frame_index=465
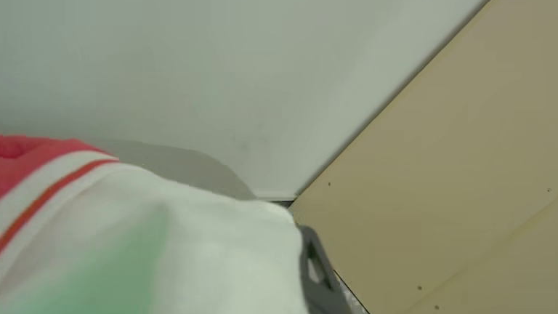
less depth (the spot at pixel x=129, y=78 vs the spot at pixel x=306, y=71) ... the spot at pixel x=129, y=78
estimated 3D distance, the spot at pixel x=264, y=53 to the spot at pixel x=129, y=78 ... 27 cm
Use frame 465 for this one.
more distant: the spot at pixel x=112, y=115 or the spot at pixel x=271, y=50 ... the spot at pixel x=271, y=50
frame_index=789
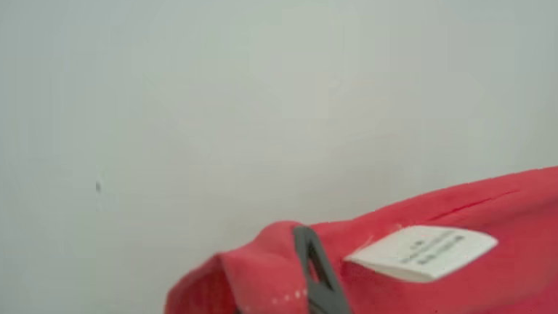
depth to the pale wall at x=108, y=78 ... 27 cm
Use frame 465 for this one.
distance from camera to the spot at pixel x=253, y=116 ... 83 cm
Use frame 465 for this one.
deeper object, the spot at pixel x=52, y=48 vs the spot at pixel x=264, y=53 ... the spot at pixel x=264, y=53
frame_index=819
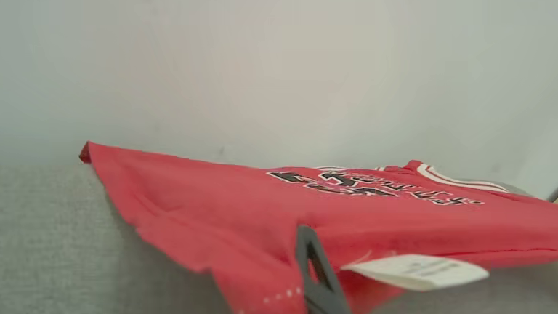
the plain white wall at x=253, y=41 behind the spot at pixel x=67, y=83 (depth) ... 6 cm
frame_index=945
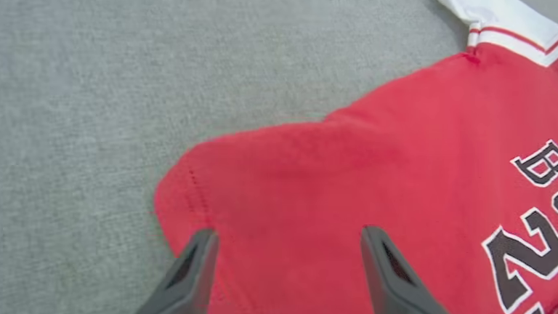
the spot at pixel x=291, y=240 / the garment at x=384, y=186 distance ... 6 cm
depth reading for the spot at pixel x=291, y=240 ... 15 cm
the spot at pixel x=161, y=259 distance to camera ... 13 cm
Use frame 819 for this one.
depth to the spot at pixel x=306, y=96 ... 48 cm
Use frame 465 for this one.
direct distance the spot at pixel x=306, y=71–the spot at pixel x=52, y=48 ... 52 cm
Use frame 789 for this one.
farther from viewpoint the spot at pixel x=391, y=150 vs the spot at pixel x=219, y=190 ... the spot at pixel x=391, y=150
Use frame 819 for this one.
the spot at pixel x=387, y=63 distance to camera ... 50 cm
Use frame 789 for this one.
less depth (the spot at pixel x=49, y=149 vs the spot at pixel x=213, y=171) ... the spot at pixel x=49, y=149
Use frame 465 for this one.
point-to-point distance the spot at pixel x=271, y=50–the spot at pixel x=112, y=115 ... 32 cm
